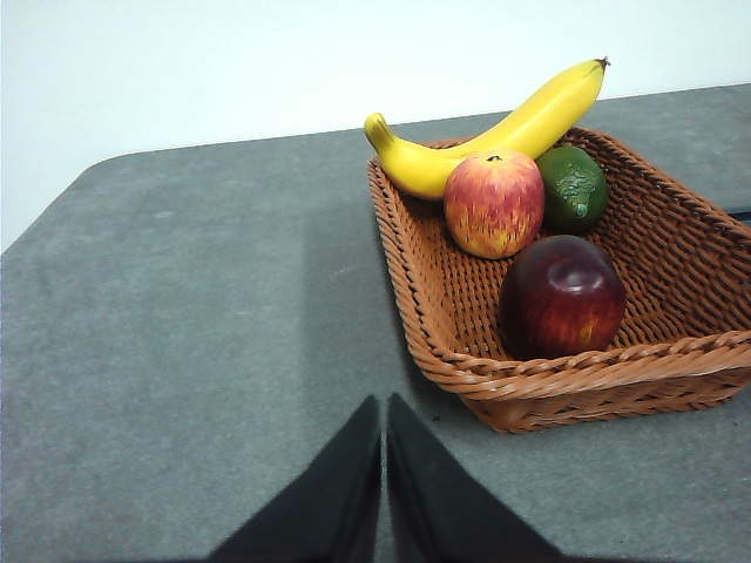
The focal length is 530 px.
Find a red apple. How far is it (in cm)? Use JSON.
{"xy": [494, 203], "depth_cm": 34.3}
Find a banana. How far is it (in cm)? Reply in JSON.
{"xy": [503, 128], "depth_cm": 40.6}
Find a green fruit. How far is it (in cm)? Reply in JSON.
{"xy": [572, 185], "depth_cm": 37.1}
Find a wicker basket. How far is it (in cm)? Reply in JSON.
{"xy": [565, 377], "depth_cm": 20.7}
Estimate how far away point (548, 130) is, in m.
0.401
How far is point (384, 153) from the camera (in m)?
0.384
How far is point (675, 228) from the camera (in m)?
0.329
